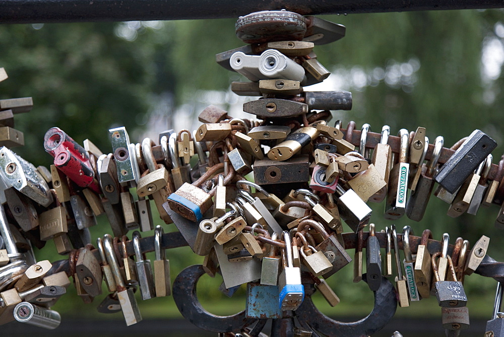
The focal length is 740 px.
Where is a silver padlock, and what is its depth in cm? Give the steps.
Pixel: (143, 270)
Endpoints: (134, 231), (149, 298)
Apparent span = sqrt((149 - 134)^2 + (298 - 231)^2) = 69 px
True span ≈ 6.9 cm
Distance = focal length * true span / apparent span = 740 * 6.9 / 69 = 74.0 cm
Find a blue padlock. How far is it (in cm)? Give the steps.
Pixel: (290, 281)
Endpoints: (286, 230), (291, 309)
Apparent span = sqrt((291 - 286)^2 + (309 - 230)^2) = 79 px
True span ≈ 7.0 cm
Distance = focal length * true span / apparent span = 740 * 7.0 / 79 = 65.6 cm
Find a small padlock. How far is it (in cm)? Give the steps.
Pixel: (448, 287)
Endpoints: (434, 253), (456, 307)
Apparent span = sqrt((456 - 434)^2 + (307 - 253)^2) = 58 px
True span ≈ 5.5 cm
Distance = focal length * true span / apparent span = 740 * 5.5 / 58 = 70.2 cm
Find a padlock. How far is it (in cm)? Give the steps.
Pixel: (121, 288)
Endpoints: (104, 236), (134, 323)
Apparent span = sqrt((134 - 104)^2 + (323 - 236)^2) = 92 px
True span ≈ 9.3 cm
Distance = focal length * true span / apparent span = 740 * 9.3 / 92 = 74.8 cm
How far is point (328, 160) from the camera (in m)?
0.693
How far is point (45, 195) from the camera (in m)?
0.750
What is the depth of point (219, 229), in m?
0.683
